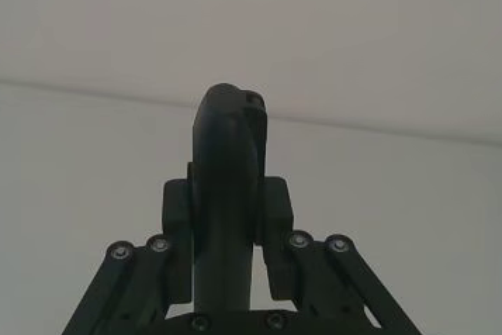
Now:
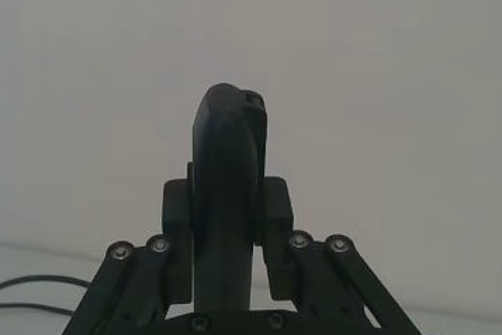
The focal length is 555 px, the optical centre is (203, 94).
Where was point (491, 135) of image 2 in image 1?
out of view
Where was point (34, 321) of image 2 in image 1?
out of view
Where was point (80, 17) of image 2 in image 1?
out of view
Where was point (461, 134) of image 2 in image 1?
out of view
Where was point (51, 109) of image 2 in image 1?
out of view
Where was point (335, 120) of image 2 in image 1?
out of view
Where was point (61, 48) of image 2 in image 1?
out of view
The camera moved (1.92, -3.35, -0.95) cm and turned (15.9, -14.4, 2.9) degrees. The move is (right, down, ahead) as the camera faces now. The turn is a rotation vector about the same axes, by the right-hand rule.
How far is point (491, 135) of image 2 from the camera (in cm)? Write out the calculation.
Match in image 1: out of view, so can't triangulate
Estimated depth ≈ 46.7 cm
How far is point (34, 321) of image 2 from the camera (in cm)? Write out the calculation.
Match in image 1: out of view, so can't triangulate
Estimated depth ≈ 54.5 cm
